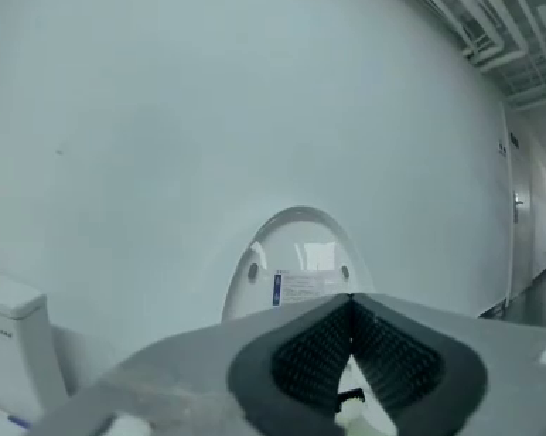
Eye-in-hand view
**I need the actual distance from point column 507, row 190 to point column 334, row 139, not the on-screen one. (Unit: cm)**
170.4 cm

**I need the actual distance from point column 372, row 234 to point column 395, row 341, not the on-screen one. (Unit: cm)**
68.2 cm

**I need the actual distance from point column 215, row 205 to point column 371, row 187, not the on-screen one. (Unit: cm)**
50.4 cm

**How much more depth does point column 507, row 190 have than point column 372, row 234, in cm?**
35.6 cm

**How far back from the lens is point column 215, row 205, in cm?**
57.0 cm

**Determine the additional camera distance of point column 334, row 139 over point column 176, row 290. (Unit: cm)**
9.4 cm

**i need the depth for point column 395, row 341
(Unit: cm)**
7.0 cm

